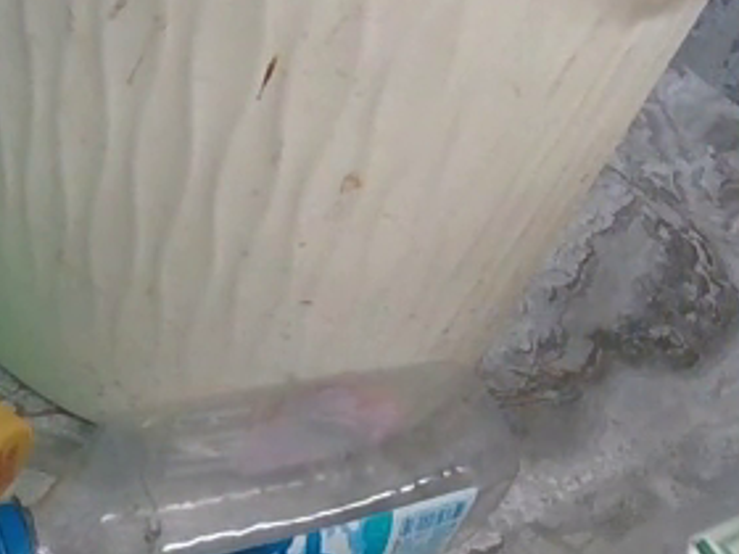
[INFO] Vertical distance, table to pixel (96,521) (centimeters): 4.6
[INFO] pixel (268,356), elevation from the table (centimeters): 5.8
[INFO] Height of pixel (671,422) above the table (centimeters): 0.0
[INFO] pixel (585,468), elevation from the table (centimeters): 0.0
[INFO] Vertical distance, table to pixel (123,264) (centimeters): 8.0
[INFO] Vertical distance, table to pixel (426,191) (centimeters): 12.4
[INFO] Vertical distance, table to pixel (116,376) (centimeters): 3.2
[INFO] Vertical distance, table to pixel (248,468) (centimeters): 5.1
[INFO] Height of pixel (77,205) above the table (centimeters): 9.3
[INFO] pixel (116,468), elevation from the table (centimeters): 4.9
